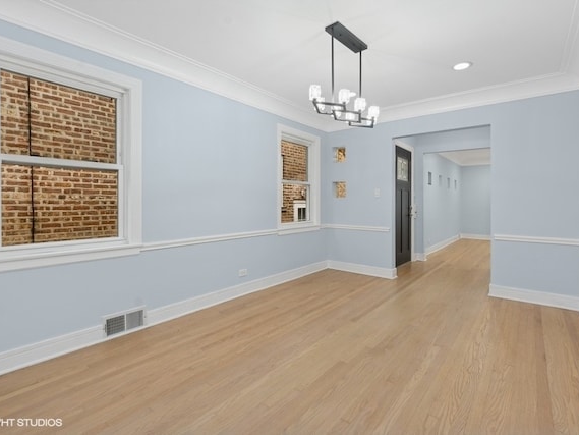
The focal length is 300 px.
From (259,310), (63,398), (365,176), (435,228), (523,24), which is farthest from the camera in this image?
(435,228)

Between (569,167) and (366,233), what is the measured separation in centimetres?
274

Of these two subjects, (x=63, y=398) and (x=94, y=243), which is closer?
(x=63, y=398)

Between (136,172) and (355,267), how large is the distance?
376 centimetres

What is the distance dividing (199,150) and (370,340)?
8.85 ft

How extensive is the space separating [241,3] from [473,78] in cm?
287

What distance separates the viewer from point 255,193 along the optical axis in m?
4.20

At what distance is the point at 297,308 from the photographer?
3.53 metres

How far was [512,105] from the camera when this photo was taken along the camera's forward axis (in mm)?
3721

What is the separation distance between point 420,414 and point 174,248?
8.71 ft

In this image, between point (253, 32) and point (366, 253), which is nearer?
point (253, 32)

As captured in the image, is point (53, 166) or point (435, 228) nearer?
point (53, 166)

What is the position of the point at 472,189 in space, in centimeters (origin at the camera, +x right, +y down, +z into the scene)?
(638, -95, 1020)

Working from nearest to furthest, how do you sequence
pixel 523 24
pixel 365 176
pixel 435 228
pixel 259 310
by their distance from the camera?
pixel 523 24 → pixel 259 310 → pixel 365 176 → pixel 435 228

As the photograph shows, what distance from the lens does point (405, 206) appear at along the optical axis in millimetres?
5945

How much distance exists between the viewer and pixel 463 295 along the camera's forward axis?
154 inches

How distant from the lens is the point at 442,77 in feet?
11.6

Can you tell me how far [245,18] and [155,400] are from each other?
114 inches

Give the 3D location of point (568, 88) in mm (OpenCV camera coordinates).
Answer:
(3226, -1493, 3352)

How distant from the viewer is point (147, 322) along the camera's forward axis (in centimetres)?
303

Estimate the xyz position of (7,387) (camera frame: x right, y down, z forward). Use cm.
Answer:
(-188, 113, 207)

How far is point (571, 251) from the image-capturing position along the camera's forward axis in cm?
338

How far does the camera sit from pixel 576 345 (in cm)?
249
